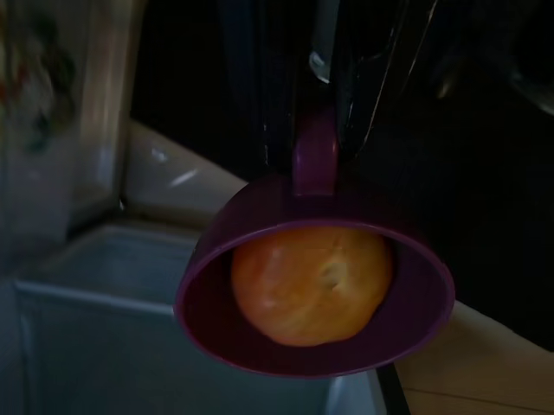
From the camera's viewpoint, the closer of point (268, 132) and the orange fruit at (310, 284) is point (268, 132).
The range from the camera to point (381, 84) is 69 millimeters.
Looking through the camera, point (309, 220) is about 81 millimeters away.
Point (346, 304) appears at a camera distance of 117 millimeters.
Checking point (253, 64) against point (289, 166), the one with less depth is point (253, 64).
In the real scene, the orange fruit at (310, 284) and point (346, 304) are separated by 18 millimeters, point to point.
